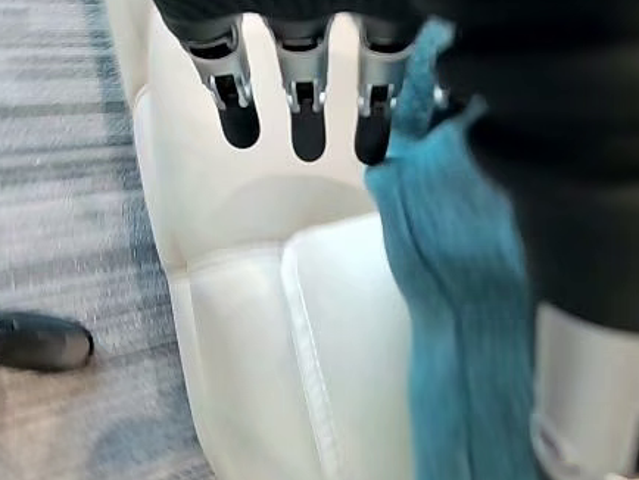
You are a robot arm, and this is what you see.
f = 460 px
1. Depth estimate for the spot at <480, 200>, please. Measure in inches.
The range from the camera to the spot at <480, 200> is 5 inches.
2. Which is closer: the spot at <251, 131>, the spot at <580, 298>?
Between the spot at <251, 131> and the spot at <580, 298>, the one closer to the camera is the spot at <580, 298>.
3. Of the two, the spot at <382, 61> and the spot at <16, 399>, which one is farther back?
Between the spot at <382, 61> and the spot at <16, 399>, the object deeper in the scene is the spot at <16, 399>.
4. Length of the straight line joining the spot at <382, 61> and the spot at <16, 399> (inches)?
distance from the spot at <382, 61> to the spot at <16, 399> is roughly 24 inches
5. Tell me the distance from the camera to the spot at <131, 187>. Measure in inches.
The spot at <131, 187> lies at roughly 26 inches from the camera.
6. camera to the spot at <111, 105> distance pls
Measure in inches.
The spot at <111, 105> lies at roughly 26 inches from the camera.
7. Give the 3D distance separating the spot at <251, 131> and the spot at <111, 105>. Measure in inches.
The segment joining the spot at <251, 131> and the spot at <111, 105> has a length of 23 inches.
